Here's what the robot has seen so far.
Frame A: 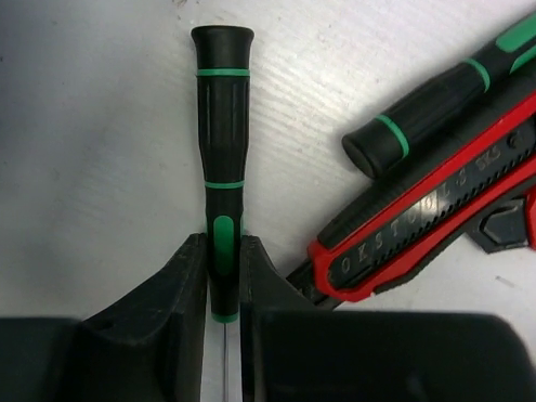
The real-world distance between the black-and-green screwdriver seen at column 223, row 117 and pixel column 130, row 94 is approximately 3.2 centimeters.
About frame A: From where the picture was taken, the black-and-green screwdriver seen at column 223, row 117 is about 12.7 centimeters away.
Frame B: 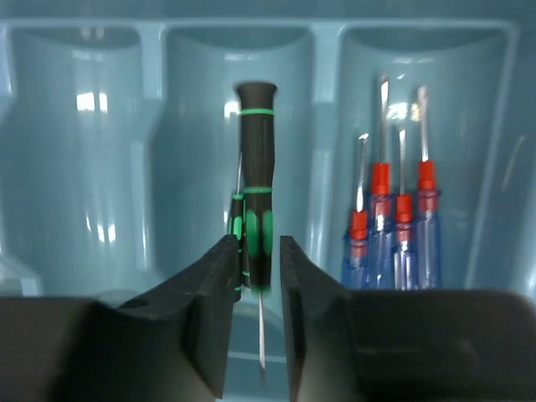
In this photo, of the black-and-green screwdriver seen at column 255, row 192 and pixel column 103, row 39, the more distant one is pixel column 103, row 39.
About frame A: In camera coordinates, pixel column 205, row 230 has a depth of 14.6 centimeters.
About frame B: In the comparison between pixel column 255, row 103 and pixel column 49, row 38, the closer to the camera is pixel column 255, row 103.
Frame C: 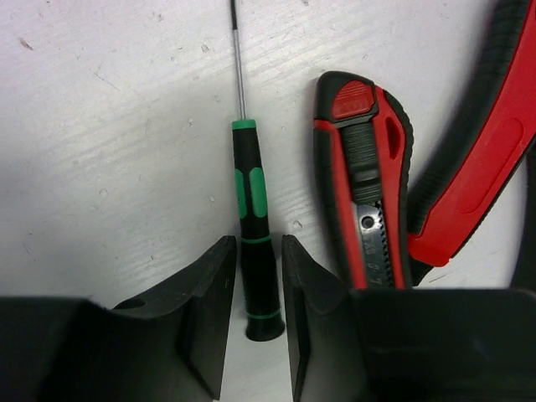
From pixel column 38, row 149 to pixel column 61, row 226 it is 3.0 centimeters.
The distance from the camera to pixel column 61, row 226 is 12.7 centimeters.
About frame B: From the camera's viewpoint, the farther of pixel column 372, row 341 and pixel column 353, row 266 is pixel column 353, row 266.
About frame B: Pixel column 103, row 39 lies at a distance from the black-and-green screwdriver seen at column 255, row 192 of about 20.6 centimeters.
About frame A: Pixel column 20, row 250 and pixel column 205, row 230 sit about 6.3 centimeters from each other.
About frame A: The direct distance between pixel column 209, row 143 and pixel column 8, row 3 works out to 7.4 centimeters.
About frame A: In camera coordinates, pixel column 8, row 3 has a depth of 12.1 centimeters.
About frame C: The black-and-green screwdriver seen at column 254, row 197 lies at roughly 12.4 centimeters from the camera.
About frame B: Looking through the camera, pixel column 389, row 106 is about 24.9 centimeters away.
